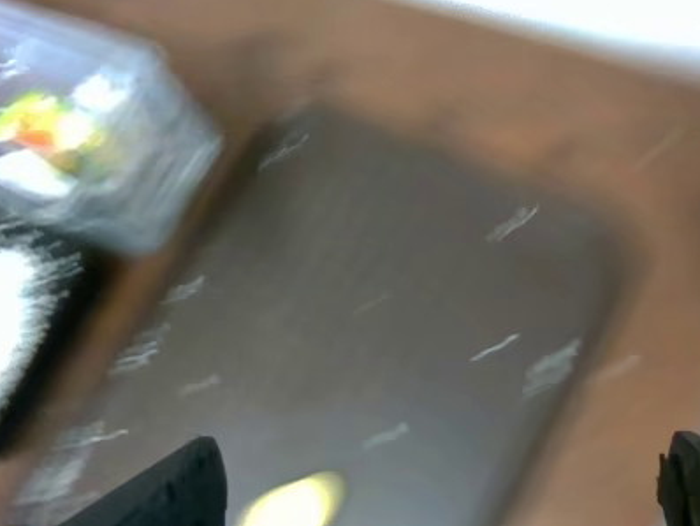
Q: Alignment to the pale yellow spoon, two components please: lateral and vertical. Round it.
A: 0.09 m to the left; 0.21 m down.
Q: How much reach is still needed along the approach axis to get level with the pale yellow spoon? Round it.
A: Around 0.18 m.
